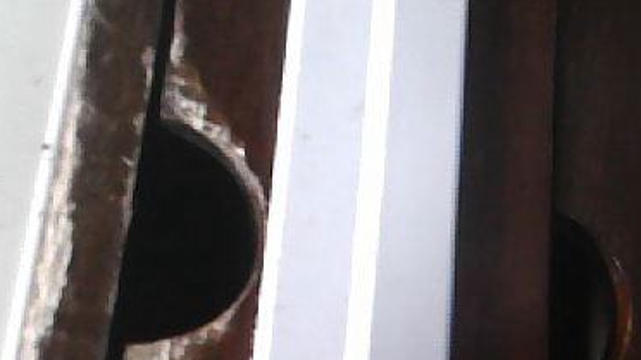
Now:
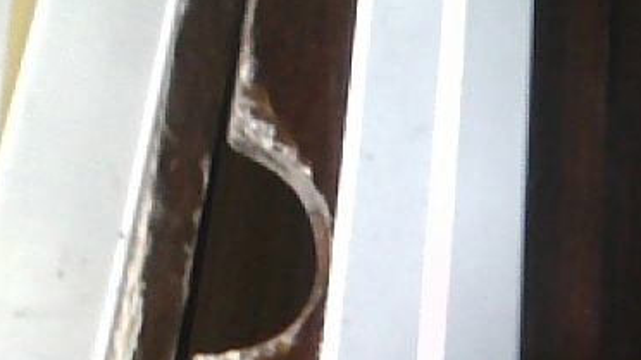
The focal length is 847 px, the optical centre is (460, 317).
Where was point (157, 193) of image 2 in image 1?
[88, 93]
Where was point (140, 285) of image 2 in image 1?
[68, 206]
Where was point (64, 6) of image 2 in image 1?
out of view
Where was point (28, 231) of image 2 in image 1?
out of view
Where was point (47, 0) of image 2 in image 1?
out of view
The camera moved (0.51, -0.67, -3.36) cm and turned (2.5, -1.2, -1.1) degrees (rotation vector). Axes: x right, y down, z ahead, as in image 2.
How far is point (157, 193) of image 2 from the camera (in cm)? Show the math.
Match in image 1: (88, 93)
Lens distortion: small
With the camera's turn undone = (88, 93) rotated by (-2.5, 1.2, 1.1) degrees = (117, 127)
Parallax in y = 127 − 193 = -66 px
Pixels from centre = 127 − 317 = -190 px
Depth = (focal length × move down − pixels from centre × move ahead) ÷ parallax = (847 × (-0.67) − (-190) × (-3.36)) ÷ (-66) = (-567.49 − 638.4) ÷ (-66) = -1205.89 ÷ (-66) = 18.3 cm
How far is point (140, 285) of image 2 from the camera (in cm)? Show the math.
Match in image 1: (68, 206)
Lens distortion: small
With the camera's turn undone = (68, 206) rotated by (-2.5, 1.2, 1.1) degrees = (93, 237)
Parallax in y = 237 − 285 = -48 px
Pixels from centre = 237 − 317 = -80 px
Depth = (focal length × move down − pixels from centre × move ahead) ÷ parallax = (847 × (-0.67) − (-80) × (-3.36)) ÷ (-48) = (-567.49 − 268.8) ÷ (-48) = -836.29 ÷ (-48) = 17.4 cm
